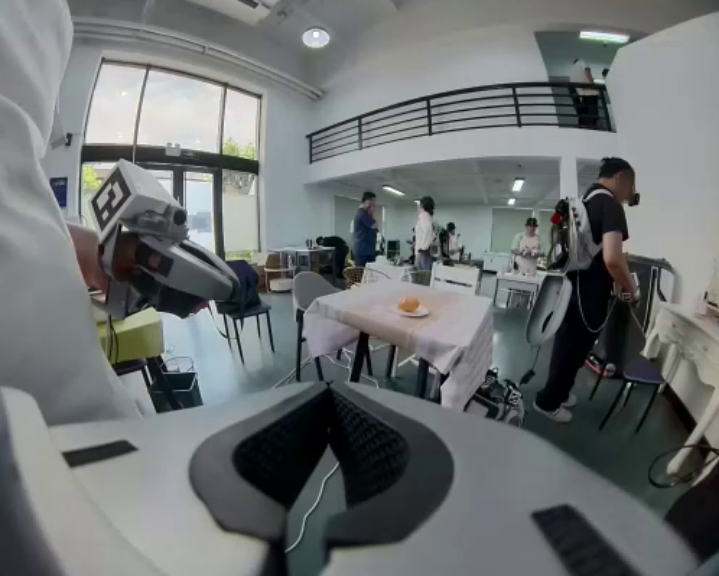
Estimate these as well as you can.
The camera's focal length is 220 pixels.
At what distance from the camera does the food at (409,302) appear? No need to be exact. About 90 centimeters
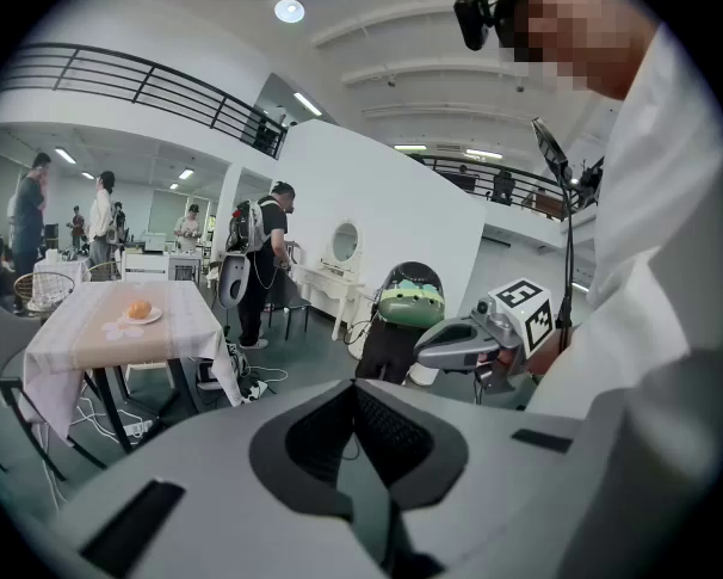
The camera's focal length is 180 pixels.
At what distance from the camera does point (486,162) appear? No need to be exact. About 268 centimeters
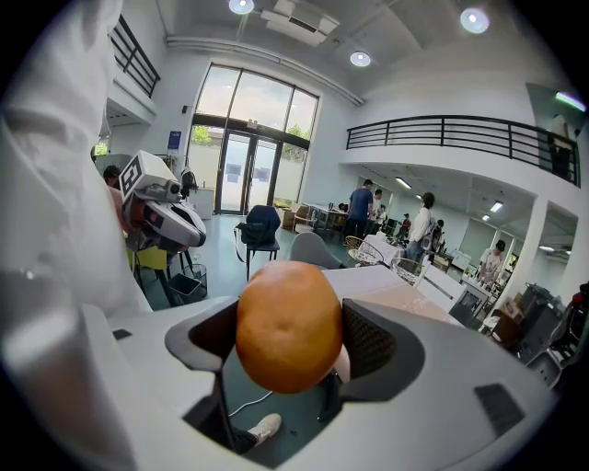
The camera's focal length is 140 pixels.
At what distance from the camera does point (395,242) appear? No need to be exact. About 182 centimeters
